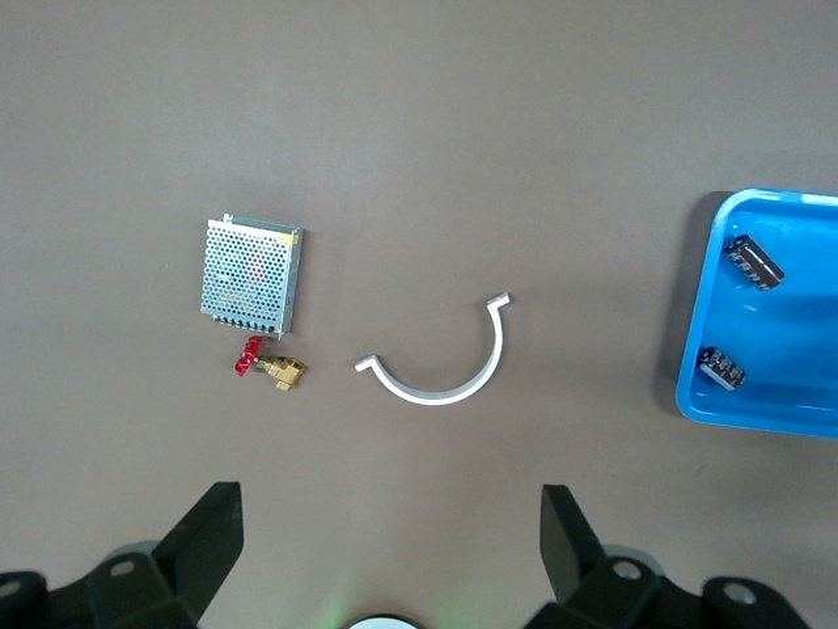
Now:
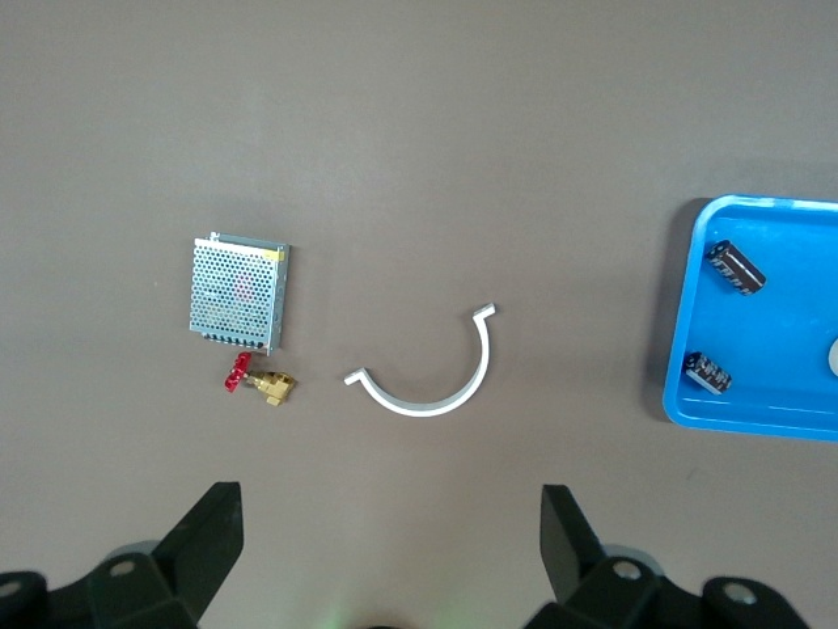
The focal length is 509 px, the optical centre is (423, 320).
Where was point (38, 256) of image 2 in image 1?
[49, 234]
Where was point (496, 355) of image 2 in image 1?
[509, 345]
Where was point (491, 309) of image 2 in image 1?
[505, 299]
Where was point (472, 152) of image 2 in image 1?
[490, 139]
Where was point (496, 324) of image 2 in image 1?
[510, 314]
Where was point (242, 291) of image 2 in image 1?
[255, 274]
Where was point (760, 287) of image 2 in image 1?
[778, 283]
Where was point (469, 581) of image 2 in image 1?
[474, 570]
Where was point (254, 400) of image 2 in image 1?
[264, 385]
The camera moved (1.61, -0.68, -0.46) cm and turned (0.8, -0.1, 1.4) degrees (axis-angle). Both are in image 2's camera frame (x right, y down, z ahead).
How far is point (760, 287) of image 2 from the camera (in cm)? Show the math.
In image 1: (778, 283)
Lens distortion: small
With the camera's turn undone = (778, 283) rotated by (-0.8, 0.1, -1.4) degrees = (778, 281)
Parallax in x = 778 - 760 = 18 px
Pixels from centre = 778 - 423 = 355 px
Depth = (focal length × move right - pixels from centre × move ahead) / parallax = (509 × 1.61 - 355 × (-0.46)) / 18 = (819.49 - (-163.3)) / 18 = 982.79 / 18 = 54.6 cm
